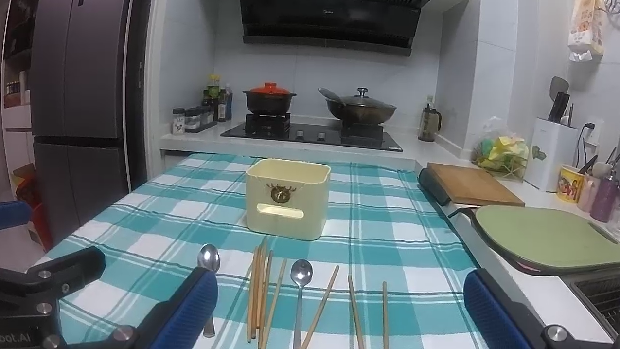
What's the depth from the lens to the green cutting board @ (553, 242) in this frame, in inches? 19.1 inches
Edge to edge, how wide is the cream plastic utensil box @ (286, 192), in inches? 6.4 inches
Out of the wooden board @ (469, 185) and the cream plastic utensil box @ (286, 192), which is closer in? the cream plastic utensil box
